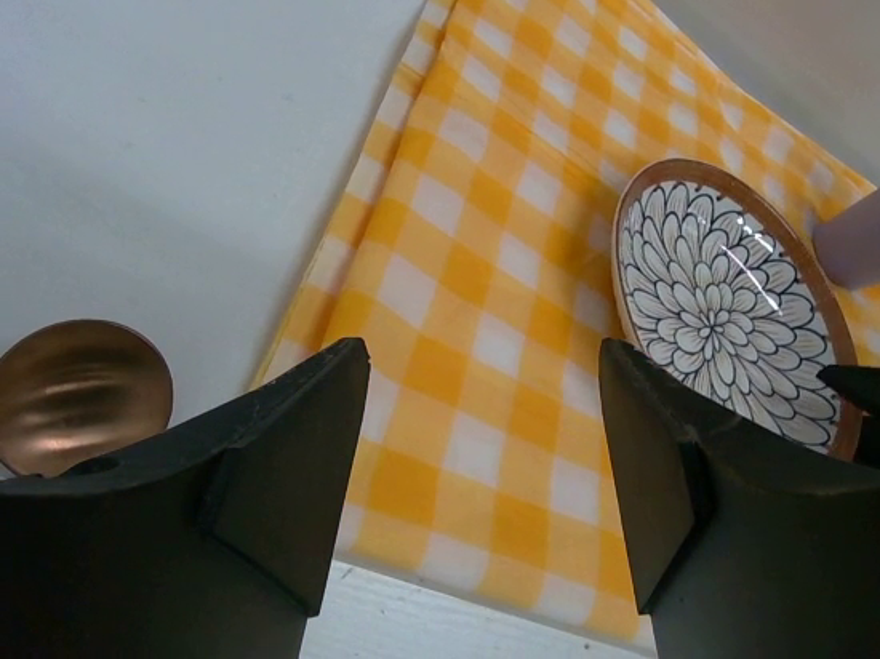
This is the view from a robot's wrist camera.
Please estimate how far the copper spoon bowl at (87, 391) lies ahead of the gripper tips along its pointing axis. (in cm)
1.0
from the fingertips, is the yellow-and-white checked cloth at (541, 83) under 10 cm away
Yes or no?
no
